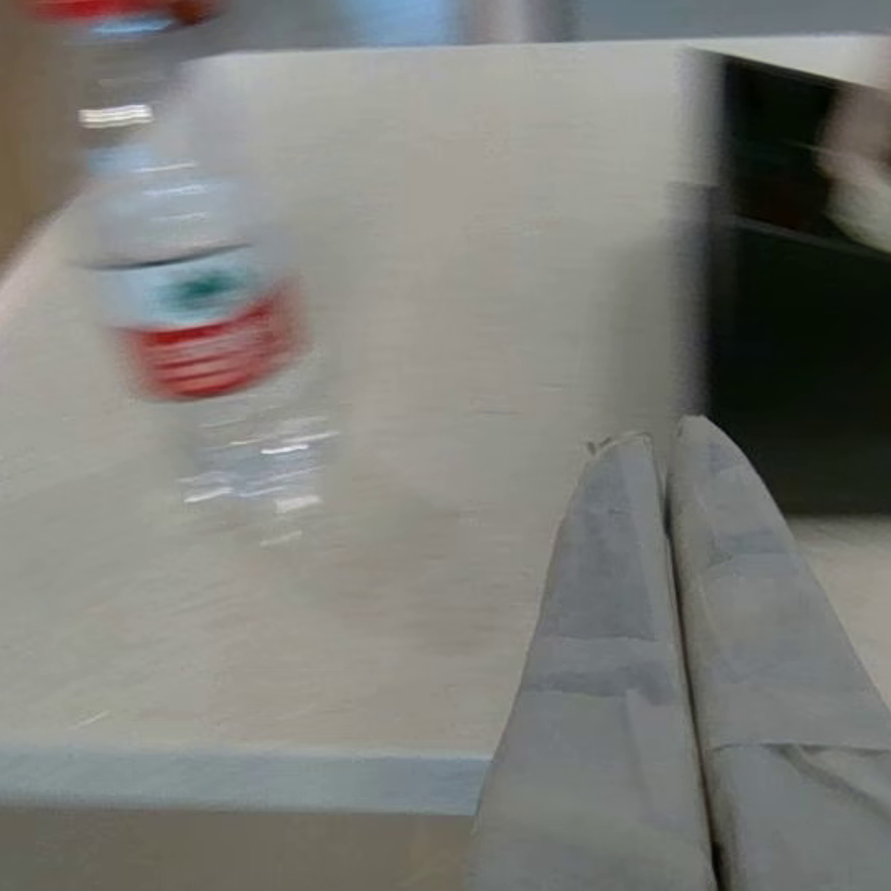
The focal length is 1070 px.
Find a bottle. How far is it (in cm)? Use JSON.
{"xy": [178, 247], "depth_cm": 34.2}
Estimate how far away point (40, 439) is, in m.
0.47
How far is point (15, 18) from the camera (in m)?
2.26
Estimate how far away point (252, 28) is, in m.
3.04
